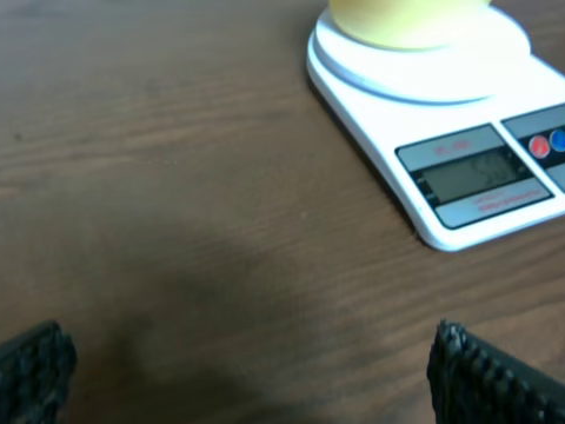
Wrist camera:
How far away does the surface at (516, 197) sit from the point where this was shot? Reply in plain English.
Answer: I'd estimate 20.9 cm.
Is the surface at (247, 373) nearer than 10 cm to the camera or not? (yes/no)
Answer: No
I need to know: is the surface at (345, 103) nearer the camera than the surface at (469, 216) is? (yes/no)
Answer: No
Can you tell how far the surface at (2, 55) is from the camera? Reply in plain English.
Answer: The camera is 30.9 cm from the surface at (2, 55).
Tell me the distance between the camera and the surface at (264, 54). Reply in plain English.
Answer: About 32.0 cm from the camera.
Estimate, in the real 3D scene, the distance from the surface at (469, 216) to the surface at (516, 197). Reply in plain English.
Answer: I get 3.2 cm.
Give the depth of the surface at (358, 150) relative to the camera. Reply in plain English.
Answer: Roughly 25.1 cm.
